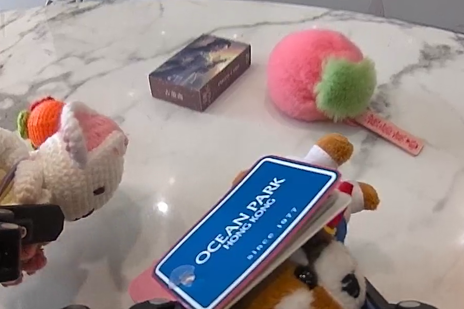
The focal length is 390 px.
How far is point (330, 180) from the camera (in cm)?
9.9
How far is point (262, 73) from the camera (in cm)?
35.6
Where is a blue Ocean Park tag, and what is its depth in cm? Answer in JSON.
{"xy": [228, 247], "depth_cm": 9.9}
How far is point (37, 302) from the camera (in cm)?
19.6
